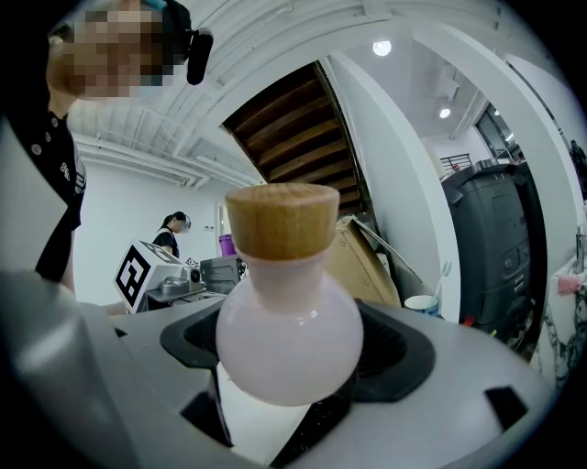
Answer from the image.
Say the depth of pixel <194, 125>. Answer in centimetres.
108.9 centimetres
Estimate the camera's range to the bottle. Answer in centimetres.
6.0 centimetres
What's the depth of pixel <373, 120> in this frame? Answer in centimetres.
68.9 centimetres
